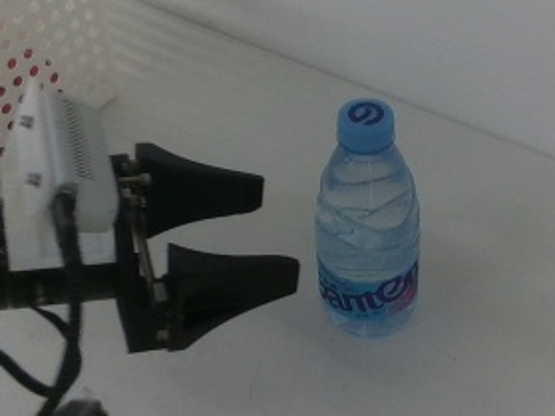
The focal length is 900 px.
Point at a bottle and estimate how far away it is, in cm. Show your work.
Location: (369, 219)
Opposite edges: (315, 215), (418, 215)
Span in pixels = 418 - 315 = 103 px
Physical span ≈ 6.1 cm
Depth = focal length × physical span / span in pixels = 900 × 6.1 / 103 = 53.3 cm
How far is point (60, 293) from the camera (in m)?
0.44
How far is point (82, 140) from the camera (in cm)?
39.1
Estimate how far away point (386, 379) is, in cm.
57.3
